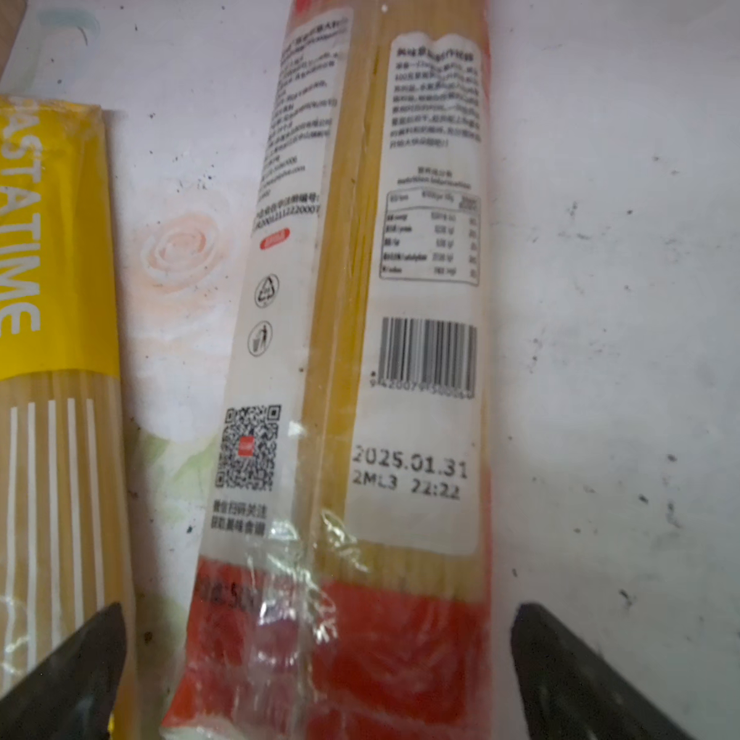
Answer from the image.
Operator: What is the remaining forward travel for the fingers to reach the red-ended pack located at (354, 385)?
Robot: About 4.1 centimeters
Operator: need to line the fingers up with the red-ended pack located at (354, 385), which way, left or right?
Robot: Right
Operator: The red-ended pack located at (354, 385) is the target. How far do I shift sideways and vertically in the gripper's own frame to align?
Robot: 1.1 centimeters right / 3.7 centimeters up
